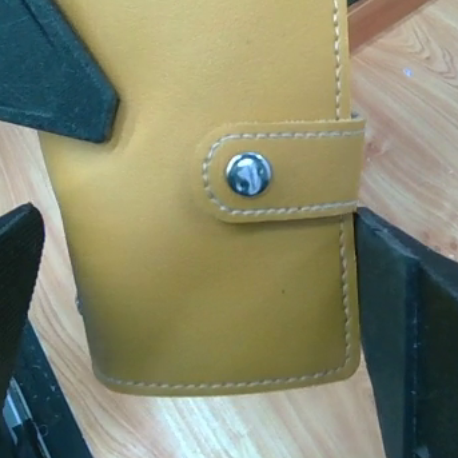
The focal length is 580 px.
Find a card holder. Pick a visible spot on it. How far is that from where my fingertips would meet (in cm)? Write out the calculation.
Where the fingertips would meet: at (193, 221), depth ≈ 14.9 cm
Card holder: at (207, 202), depth ≈ 13.0 cm
Forward = object depth − fingertip depth = 13.0 − 14.9 = -1.9 cm
Right of the fingertips ≈ 0.4 cm
Down from the fingertips ≈ -0.7 cm
Straight-line distance = √(forward² + right² + down²) = √((-1.9)² + 0.4² + (-0.7)²) = 2.1 cm
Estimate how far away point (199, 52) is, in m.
0.126
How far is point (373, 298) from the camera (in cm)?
12.5
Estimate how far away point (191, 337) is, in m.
0.139
